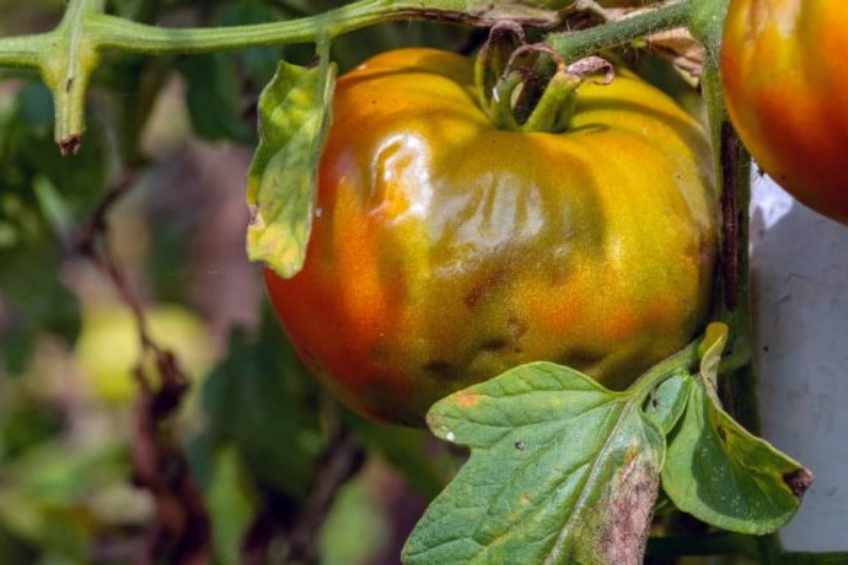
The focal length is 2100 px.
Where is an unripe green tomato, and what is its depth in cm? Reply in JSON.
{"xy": [497, 237], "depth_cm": 38.4}
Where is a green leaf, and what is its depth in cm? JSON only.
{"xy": [288, 164], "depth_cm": 38.4}
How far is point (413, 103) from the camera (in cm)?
39.8
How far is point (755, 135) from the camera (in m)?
0.354
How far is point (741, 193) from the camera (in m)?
0.391
